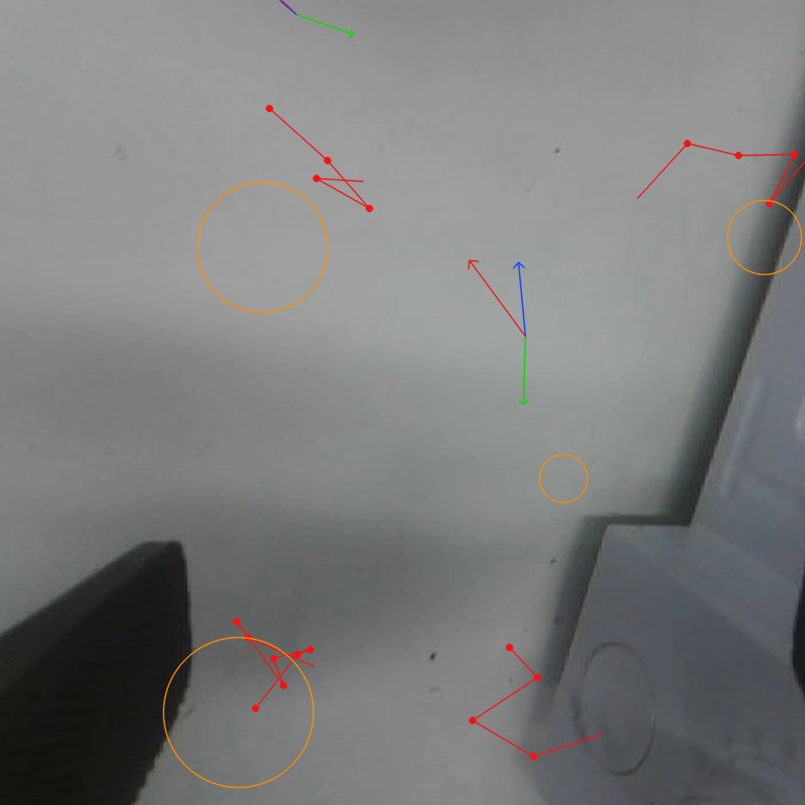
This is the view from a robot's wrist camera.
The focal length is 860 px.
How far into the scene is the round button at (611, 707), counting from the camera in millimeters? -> 261 mm
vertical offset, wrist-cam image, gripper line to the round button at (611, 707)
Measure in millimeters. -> 114 mm down
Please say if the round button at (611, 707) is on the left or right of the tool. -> Right
